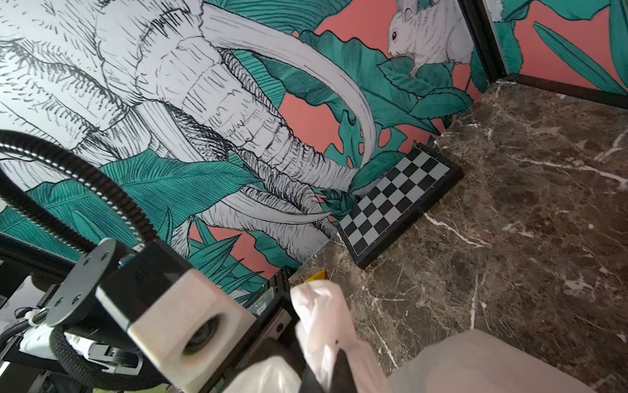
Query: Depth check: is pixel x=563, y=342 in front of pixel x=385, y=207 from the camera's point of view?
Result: yes
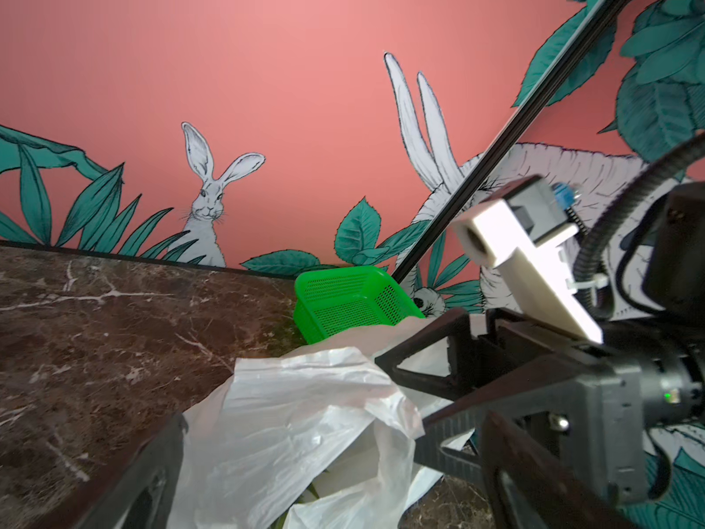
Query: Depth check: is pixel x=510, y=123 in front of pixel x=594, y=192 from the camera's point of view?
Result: no
